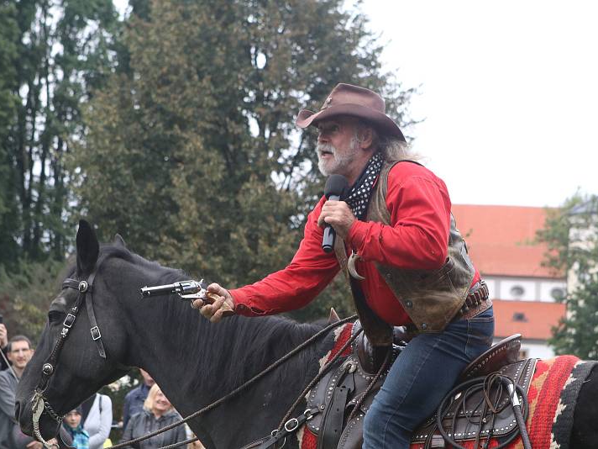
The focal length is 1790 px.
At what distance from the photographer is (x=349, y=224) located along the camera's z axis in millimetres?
7925

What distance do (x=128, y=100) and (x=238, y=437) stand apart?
39.8m

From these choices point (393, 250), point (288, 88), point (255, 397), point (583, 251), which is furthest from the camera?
point (583, 251)

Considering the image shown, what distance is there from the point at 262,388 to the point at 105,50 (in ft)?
194

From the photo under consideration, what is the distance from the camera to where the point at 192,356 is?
9761mm

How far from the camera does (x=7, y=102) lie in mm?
61111

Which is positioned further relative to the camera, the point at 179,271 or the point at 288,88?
the point at 288,88

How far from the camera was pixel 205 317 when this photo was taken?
373 inches

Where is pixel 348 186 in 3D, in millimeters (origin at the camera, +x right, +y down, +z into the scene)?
(237, -184, 8603)

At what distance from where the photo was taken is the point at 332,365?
9.15m

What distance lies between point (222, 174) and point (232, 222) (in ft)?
4.35

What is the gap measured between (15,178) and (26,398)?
5990cm

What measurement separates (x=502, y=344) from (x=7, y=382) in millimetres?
10351

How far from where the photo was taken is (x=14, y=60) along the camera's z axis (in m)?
67.7

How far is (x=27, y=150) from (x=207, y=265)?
31128mm

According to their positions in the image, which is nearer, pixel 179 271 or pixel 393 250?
pixel 393 250

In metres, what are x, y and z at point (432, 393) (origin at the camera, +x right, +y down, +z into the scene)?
(0.62, 0.78, 8.24)

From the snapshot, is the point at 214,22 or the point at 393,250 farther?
the point at 214,22

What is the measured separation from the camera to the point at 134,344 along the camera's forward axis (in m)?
10.0

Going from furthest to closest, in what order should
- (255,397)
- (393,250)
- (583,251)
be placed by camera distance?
(583,251), (255,397), (393,250)

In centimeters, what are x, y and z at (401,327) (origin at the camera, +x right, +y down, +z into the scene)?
(51, 51, 892)

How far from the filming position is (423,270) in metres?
8.06

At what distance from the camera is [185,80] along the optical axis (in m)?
47.0
